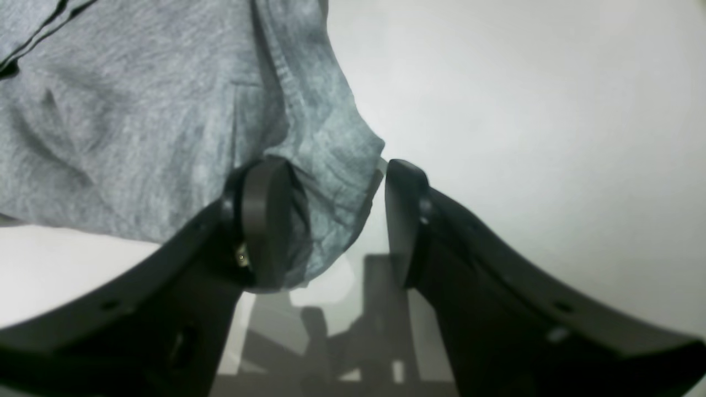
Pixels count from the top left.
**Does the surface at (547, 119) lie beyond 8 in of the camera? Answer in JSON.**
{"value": false}

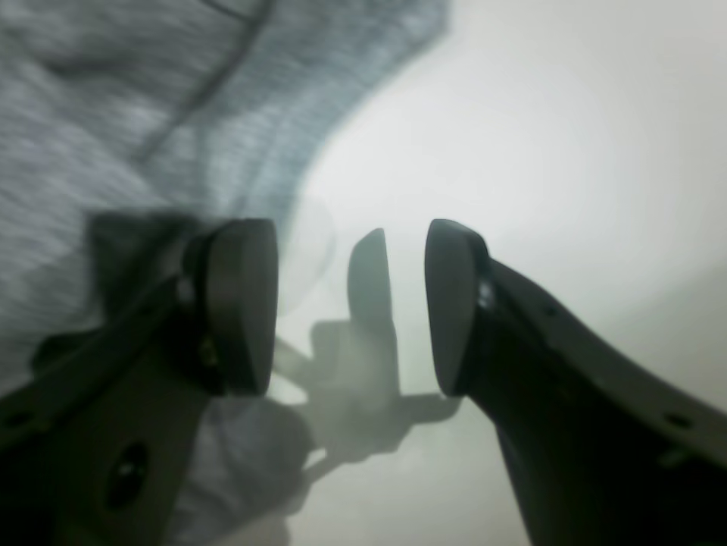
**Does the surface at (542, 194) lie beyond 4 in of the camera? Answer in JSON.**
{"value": true}

